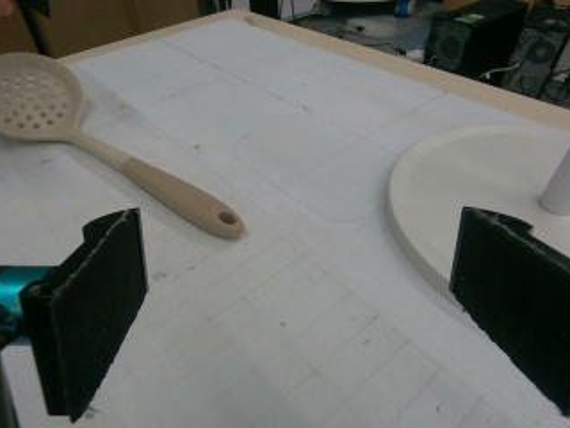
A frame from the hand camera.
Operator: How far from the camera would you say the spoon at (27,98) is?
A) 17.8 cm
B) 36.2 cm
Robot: B
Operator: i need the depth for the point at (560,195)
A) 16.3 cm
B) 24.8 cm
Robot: B
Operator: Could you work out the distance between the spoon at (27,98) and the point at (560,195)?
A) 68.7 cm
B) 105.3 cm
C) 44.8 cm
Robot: C
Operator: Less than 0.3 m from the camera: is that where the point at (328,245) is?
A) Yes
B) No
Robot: A
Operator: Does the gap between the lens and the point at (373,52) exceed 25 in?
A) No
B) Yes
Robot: A
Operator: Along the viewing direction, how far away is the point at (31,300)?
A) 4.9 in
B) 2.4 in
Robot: B
